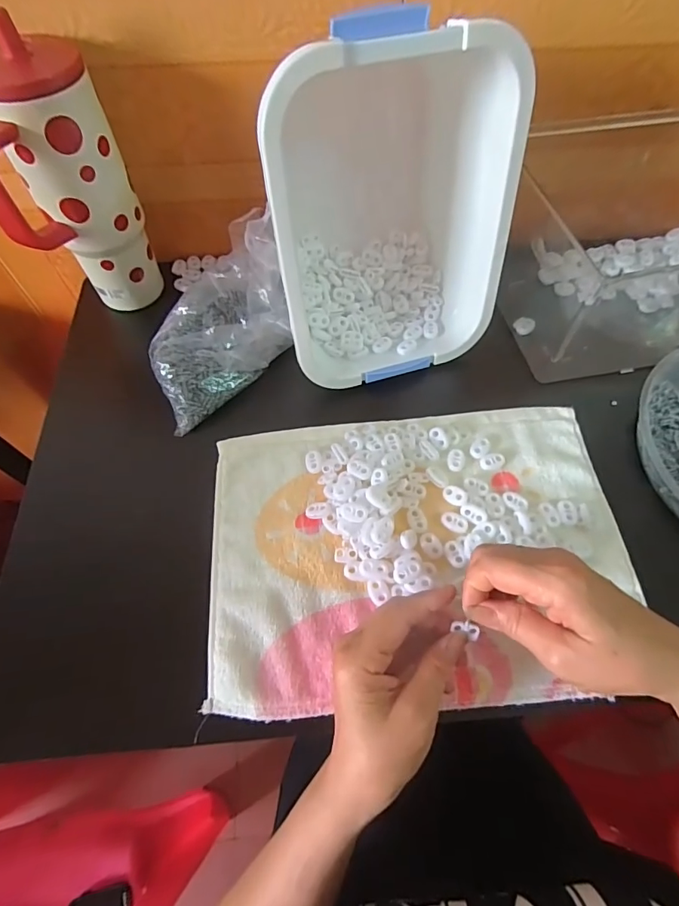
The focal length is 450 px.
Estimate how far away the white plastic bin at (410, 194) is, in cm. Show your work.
Opposite edges: (337, 16), (337, 388)
Physical span ≈ 32.8 cm
Span in pixels = 388 − 16 = 372 px
Distance from the camera = focal length × physical span ÷ span in pixels = 450 × 32.8 ÷ 372 = 39.7 cm
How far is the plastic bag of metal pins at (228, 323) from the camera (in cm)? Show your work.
Opposite edges: (268, 211), (177, 435)
Physical span ≈ 22.0 cm
Span in pixels = √((268 − 177)² + (435 − 211)²) = 242 px
Distance from the camera = focal length × physical span ÷ span in pixels = 450 × 22.0 ÷ 242 = 40.9 cm
